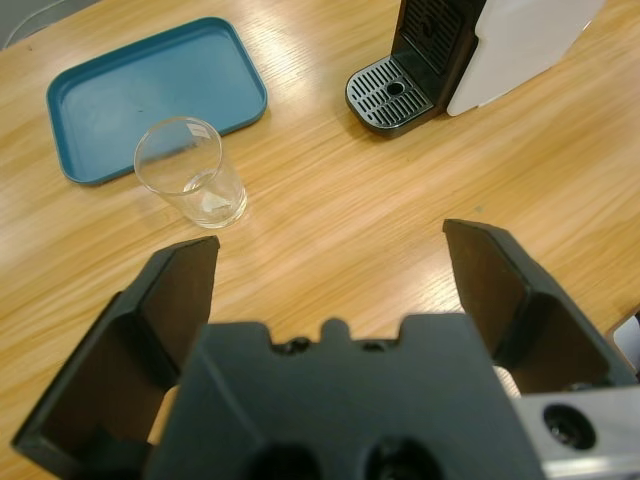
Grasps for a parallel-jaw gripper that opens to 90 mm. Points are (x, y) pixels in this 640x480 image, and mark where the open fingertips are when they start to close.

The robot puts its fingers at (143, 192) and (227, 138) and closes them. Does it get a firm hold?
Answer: Yes

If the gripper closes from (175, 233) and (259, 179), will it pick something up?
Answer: No

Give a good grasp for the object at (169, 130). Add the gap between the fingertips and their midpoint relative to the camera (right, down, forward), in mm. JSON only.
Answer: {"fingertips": [[146, 198], [230, 140]], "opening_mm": 90, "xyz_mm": [-123, -81, 266]}

